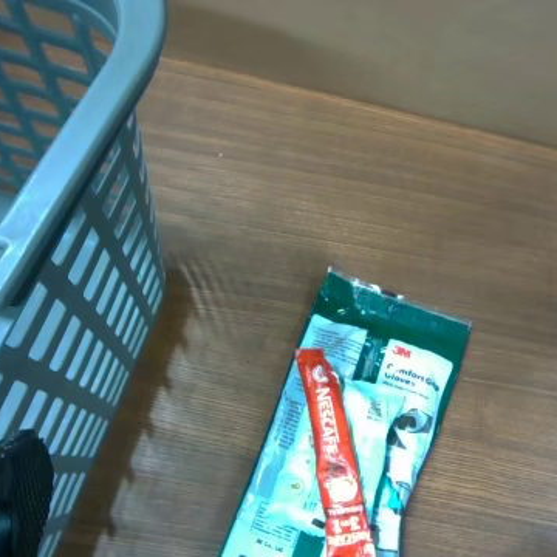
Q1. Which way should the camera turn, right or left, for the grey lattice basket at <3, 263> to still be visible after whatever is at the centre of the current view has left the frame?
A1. left

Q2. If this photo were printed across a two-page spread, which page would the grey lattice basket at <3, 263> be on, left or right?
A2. left

